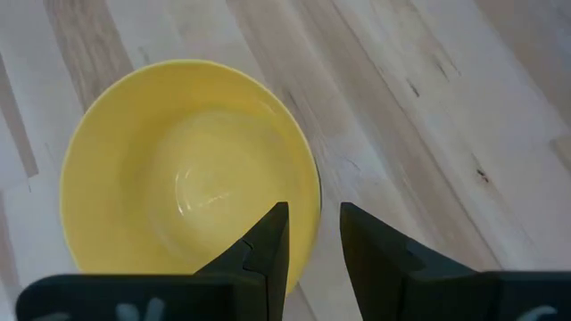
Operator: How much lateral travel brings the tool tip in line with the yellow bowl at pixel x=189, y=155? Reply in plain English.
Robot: Approximately 6.8 cm to the left.
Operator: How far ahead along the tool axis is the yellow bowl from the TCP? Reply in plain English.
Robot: 6.8 cm from the fingertips.
